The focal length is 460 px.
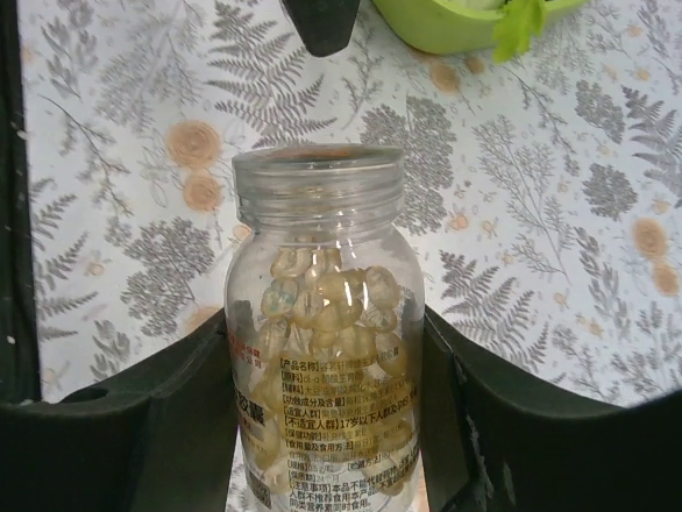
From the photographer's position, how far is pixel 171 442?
7.7 cm

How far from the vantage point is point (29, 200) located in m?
0.310

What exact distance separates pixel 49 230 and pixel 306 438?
286mm

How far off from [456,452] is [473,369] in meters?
0.017

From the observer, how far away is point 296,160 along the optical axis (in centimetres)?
9.3

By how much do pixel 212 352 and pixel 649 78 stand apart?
0.584 meters

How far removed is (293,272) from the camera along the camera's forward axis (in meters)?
0.096

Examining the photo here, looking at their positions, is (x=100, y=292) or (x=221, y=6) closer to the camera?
(x=100, y=292)

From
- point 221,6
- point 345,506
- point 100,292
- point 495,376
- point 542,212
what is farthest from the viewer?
point 542,212

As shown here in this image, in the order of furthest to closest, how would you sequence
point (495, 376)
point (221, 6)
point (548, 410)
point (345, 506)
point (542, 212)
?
point (542, 212) > point (221, 6) > point (345, 506) > point (495, 376) > point (548, 410)

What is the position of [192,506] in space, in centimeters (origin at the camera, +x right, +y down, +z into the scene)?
(-2.9, 4.9, 8.8)

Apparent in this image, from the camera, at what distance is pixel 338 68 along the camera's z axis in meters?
0.399

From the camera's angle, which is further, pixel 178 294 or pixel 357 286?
pixel 178 294

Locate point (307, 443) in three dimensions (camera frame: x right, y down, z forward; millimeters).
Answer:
(-7, 42, 102)

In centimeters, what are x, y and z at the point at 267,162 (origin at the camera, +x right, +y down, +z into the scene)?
(-1.5, -1.9, 9.2)

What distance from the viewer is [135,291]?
1.022 feet

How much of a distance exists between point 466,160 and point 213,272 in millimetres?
240

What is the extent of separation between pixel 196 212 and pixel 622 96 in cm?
45.1

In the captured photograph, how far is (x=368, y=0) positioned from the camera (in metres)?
0.427

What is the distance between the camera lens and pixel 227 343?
0.373ft

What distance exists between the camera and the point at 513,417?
62 mm

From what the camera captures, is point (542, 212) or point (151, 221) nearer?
point (151, 221)

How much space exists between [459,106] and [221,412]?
0.385 m
